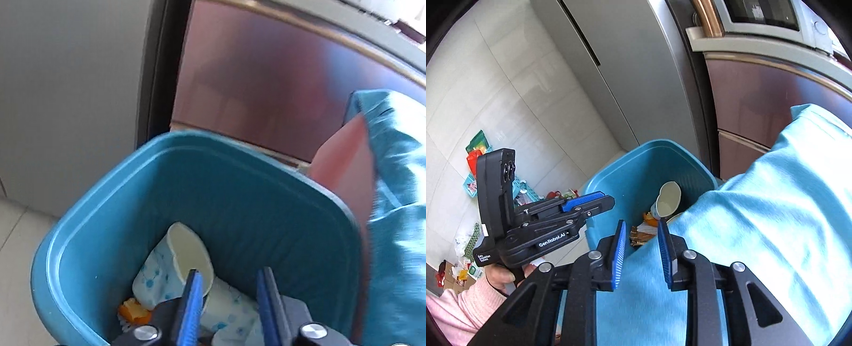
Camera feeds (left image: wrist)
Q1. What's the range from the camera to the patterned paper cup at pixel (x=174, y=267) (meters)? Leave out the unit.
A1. 0.252

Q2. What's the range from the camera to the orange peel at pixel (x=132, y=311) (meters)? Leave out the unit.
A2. 0.277

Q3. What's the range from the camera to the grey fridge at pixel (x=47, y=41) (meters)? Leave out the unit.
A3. 0.462

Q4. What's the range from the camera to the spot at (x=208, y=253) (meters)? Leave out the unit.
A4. 0.307

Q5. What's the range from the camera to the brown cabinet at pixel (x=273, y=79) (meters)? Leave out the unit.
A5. 0.549

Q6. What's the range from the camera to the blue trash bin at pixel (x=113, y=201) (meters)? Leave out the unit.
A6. 0.199

